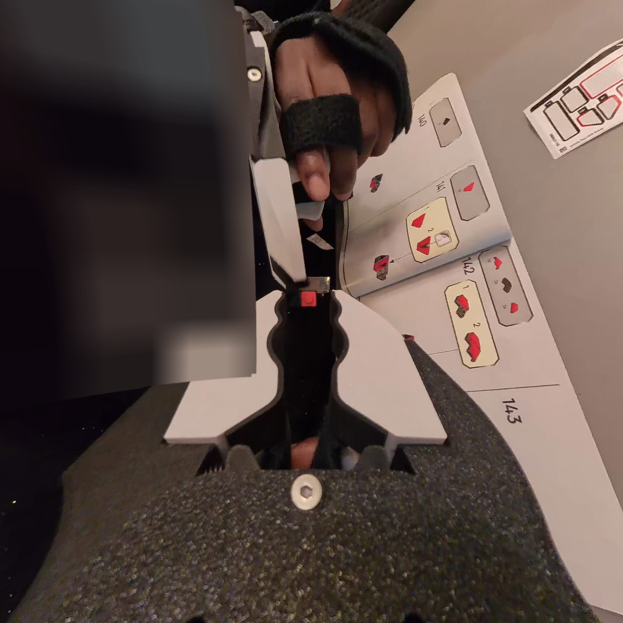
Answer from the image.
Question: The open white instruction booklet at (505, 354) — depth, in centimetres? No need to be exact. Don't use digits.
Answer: Sixteen centimetres.

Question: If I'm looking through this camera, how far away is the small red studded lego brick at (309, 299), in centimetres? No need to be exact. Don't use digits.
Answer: Fourteen centimetres.

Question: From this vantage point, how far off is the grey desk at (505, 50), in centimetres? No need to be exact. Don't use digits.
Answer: Twenty-one centimetres.

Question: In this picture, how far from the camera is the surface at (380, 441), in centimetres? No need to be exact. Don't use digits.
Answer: Six centimetres.

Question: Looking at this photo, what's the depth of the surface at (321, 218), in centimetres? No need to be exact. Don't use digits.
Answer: Nineteen centimetres.

